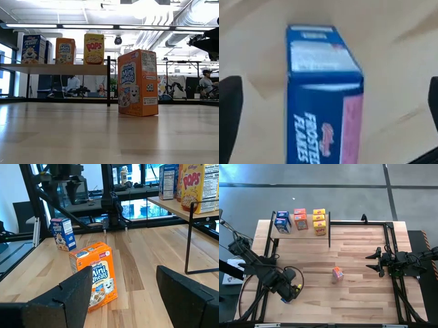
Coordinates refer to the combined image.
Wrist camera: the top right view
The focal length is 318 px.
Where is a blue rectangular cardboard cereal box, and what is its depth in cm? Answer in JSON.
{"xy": [324, 106], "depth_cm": 16.3}
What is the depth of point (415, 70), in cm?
29.9
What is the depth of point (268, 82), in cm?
29.4
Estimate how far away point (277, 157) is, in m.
0.32
